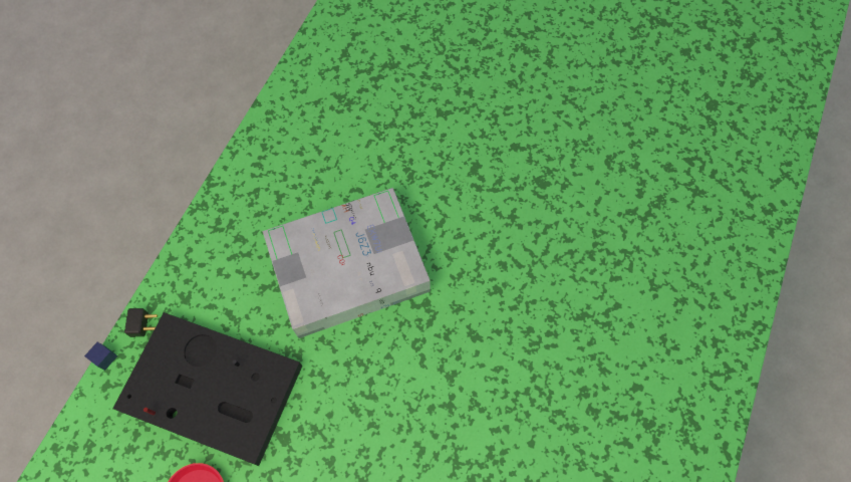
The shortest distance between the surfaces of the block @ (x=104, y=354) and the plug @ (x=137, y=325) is 3.1 cm.
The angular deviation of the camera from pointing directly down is 23°.
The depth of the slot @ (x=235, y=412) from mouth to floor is 1.2 cm.
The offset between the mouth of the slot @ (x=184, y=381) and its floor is 1.0 cm.
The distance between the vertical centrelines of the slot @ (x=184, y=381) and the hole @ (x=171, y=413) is 4.5 cm.
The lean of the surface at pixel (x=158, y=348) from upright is 90°.
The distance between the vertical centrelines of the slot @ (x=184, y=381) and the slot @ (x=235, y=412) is 8.6 cm.
